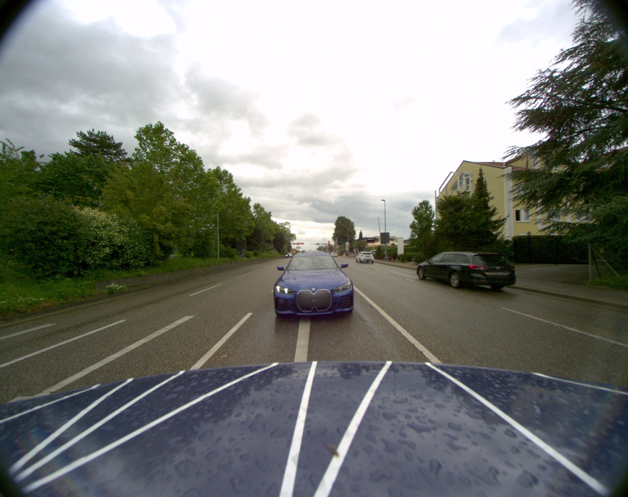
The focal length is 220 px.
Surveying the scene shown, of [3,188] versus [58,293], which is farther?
[3,188]

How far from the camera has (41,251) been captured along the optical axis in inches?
304

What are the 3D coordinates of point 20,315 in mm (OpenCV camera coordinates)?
(-8333, 1825, 6236)

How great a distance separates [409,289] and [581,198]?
27.0ft

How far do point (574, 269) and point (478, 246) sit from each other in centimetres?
511

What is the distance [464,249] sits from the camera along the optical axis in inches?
654

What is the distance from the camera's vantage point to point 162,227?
496 inches

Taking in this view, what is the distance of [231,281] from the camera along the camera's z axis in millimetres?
13424

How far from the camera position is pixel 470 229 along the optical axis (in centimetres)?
1639

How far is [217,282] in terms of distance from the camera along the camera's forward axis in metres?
12.9

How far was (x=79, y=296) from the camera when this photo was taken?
26.2 feet

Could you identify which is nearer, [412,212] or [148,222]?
[148,222]

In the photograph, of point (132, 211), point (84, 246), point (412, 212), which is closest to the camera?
point (84, 246)

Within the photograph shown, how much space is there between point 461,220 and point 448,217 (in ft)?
3.49

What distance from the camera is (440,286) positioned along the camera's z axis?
9.85 metres

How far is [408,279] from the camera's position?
12571 mm

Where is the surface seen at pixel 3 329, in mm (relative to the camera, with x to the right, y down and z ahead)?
(-7860, 1987, 5571)

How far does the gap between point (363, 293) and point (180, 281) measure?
38.1 feet

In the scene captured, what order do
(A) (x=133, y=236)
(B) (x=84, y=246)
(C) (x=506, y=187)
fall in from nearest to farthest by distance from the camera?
(B) (x=84, y=246) → (A) (x=133, y=236) → (C) (x=506, y=187)

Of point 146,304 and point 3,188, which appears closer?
point 146,304

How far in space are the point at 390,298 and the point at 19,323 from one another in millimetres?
10840

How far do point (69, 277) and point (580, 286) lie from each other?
2097 centimetres

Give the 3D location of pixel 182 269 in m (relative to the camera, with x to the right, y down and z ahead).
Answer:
(-8.90, 1.26, 14.74)
